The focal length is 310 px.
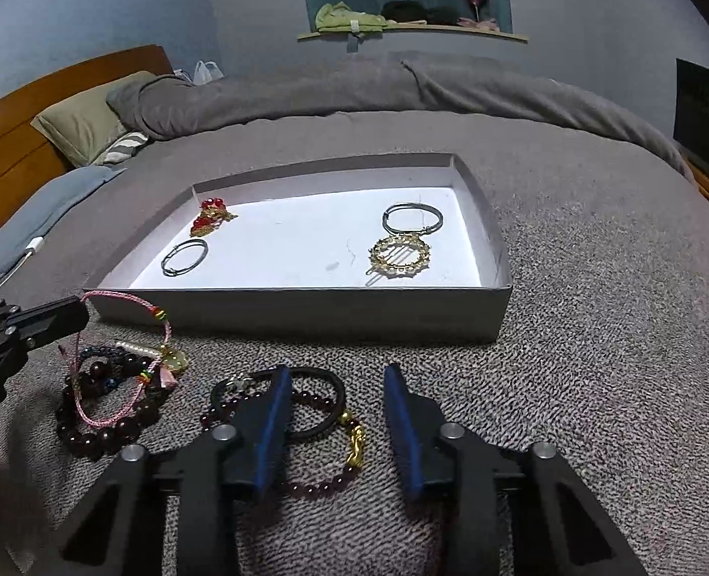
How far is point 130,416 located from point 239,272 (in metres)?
0.130

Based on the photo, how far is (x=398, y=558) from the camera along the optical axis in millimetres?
75

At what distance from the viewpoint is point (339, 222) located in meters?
0.254

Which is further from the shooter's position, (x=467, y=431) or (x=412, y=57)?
(x=412, y=57)

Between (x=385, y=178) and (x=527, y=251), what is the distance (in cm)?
15.1

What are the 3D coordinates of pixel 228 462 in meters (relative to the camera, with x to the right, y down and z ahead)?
(-0.032, 0.045, 0.066)

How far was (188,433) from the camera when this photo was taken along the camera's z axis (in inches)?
4.66

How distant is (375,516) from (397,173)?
27.4cm

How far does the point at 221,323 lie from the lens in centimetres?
16.3

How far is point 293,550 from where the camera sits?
7.9 cm

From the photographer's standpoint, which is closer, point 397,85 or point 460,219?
point 460,219

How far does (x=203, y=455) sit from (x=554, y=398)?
5.37 inches

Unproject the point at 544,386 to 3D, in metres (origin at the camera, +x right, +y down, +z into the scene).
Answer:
(0.087, 0.043, 0.116)

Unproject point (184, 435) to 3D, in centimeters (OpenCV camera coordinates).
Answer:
(-7.9, 6.9, 11.7)

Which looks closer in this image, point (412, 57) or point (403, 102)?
point (403, 102)

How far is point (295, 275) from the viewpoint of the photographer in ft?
0.679

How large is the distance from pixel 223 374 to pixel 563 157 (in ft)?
1.645

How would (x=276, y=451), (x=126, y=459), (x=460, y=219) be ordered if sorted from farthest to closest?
(x=460, y=219), (x=276, y=451), (x=126, y=459)

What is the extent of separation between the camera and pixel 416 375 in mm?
134

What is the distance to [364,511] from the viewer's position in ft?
0.294

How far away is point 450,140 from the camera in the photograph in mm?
420

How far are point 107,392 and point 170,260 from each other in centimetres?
14.6

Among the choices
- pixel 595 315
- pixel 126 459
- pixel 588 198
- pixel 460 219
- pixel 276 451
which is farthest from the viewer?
pixel 588 198
